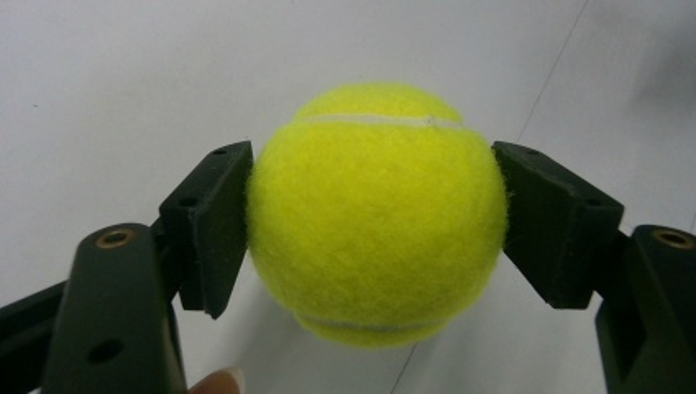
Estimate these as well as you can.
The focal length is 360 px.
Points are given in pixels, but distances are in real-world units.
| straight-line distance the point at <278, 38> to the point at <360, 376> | 16 cm |
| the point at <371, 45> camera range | 19 cm |
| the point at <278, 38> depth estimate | 18 cm |
